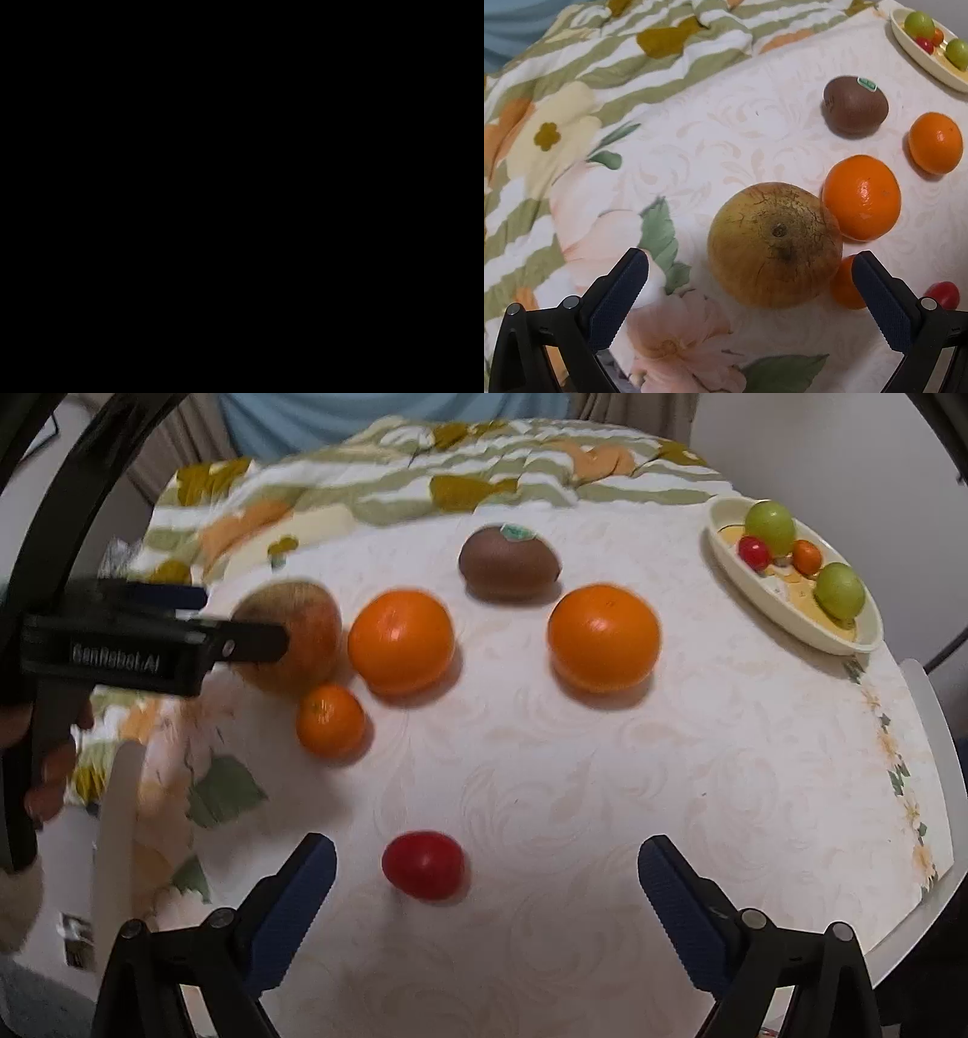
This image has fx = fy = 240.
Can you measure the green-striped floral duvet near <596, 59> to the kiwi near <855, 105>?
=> The Euclidean distance from the green-striped floral duvet near <596, 59> to the kiwi near <855, 105> measures 61.7 cm.
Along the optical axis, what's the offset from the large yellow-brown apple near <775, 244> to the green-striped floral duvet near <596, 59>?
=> Along the viewing axis, the green-striped floral duvet near <596, 59> lies beyond the large yellow-brown apple near <775, 244> by 38.2 cm.
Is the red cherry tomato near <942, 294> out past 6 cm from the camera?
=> yes
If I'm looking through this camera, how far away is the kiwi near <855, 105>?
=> The range from the camera to the kiwi near <855, 105> is 15.7 cm.
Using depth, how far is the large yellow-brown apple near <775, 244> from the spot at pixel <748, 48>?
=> The vector from the large yellow-brown apple near <775, 244> to the spot at pixel <748, 48> has a length of 47.1 cm.
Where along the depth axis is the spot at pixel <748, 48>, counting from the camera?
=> The spot at pixel <748, 48> is at a depth of 43.9 cm.
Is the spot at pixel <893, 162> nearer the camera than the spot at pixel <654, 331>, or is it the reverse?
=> Between the spot at pixel <654, 331> and the spot at pixel <893, 162>, the nearer to the camera turns out to be the spot at pixel <654, 331>.
